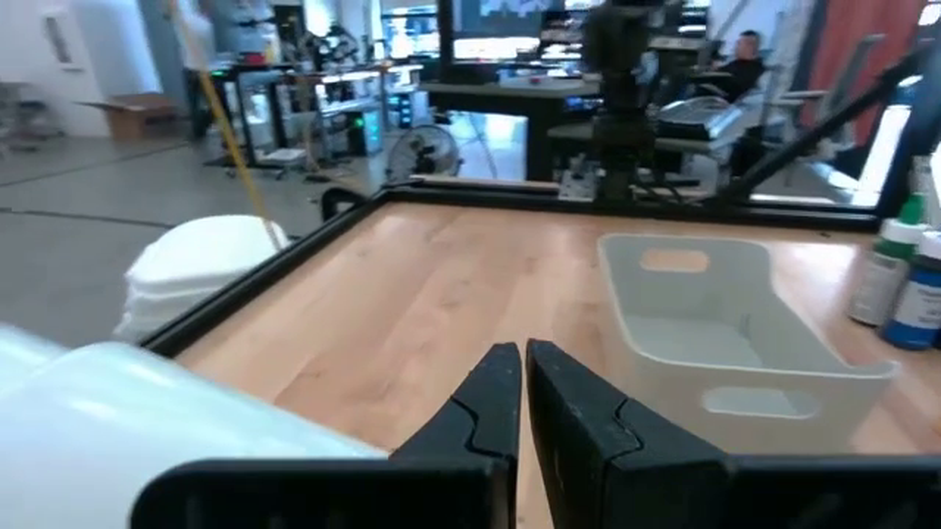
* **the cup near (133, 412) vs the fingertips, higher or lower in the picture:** lower
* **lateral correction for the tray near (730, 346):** right
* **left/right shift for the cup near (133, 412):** 10.4 centimetres to the left
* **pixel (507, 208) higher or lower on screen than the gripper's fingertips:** higher
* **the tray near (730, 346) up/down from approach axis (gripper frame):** 14.7 centimetres down
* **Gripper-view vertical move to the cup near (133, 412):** down
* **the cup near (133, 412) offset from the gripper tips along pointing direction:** 1.2 centimetres
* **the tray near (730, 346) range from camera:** 41.3 centimetres
